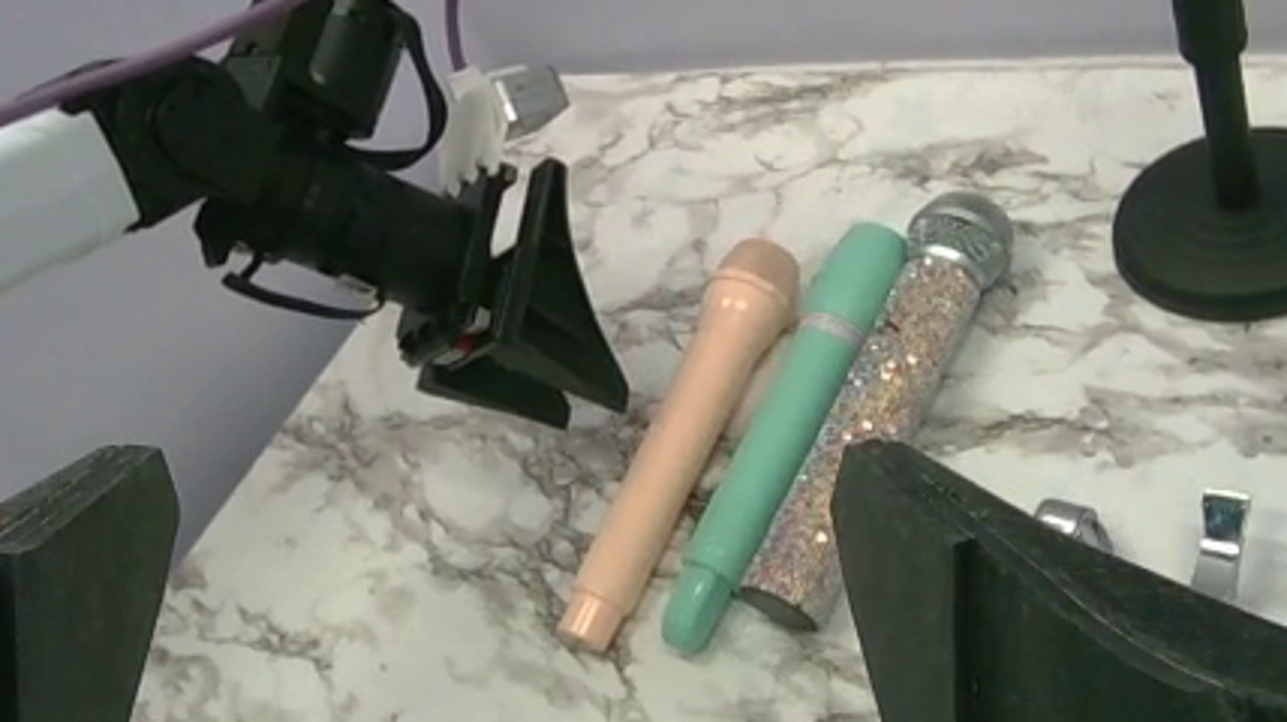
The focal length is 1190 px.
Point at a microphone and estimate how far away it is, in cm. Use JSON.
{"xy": [753, 296], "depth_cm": 61.2}
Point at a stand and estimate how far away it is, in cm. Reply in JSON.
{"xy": [1246, 224], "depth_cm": 52.1}
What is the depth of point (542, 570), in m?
0.623
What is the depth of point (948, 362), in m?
0.576
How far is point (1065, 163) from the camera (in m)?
0.622
